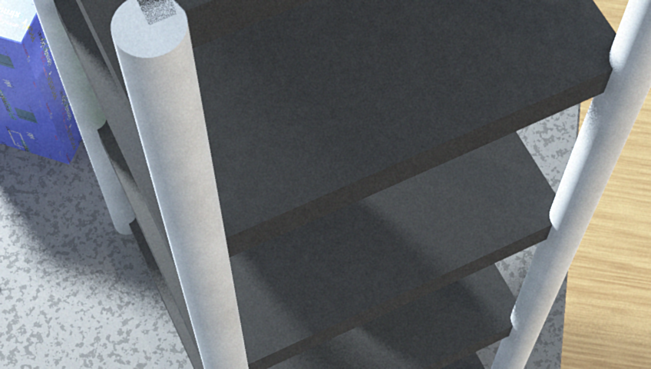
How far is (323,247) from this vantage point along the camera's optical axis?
60.6 centimetres

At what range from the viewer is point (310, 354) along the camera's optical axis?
733 millimetres

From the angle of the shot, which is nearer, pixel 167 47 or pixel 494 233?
pixel 167 47

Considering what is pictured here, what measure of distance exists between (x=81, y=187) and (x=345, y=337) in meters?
0.313

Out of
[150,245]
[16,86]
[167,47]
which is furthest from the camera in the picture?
[16,86]

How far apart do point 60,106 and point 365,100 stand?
0.487 metres

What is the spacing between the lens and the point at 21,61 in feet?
2.752

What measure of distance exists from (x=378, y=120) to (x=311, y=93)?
28 millimetres

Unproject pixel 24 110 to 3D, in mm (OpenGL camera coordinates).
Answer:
(-219, 54, -908)

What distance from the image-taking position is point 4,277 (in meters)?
0.929

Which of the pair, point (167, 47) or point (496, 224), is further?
point (496, 224)

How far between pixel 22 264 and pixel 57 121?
0.111 meters

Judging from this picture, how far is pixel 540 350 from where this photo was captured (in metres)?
0.904

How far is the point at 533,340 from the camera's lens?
2.463 ft

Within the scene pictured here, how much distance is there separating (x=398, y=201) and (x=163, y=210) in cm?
23.0

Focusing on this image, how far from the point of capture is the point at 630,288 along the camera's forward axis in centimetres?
165.6

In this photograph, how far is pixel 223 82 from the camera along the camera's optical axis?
480 millimetres

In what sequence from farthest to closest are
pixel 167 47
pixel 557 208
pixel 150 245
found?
pixel 150 245 → pixel 557 208 → pixel 167 47

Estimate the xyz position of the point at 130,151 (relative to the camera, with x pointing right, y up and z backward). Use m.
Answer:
(-0.098, 0.017, -0.630)

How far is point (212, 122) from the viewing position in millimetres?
472

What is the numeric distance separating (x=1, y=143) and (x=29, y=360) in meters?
0.181

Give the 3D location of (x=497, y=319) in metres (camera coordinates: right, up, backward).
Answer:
(0.103, -0.080, -0.742)

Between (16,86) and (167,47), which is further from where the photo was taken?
(16,86)
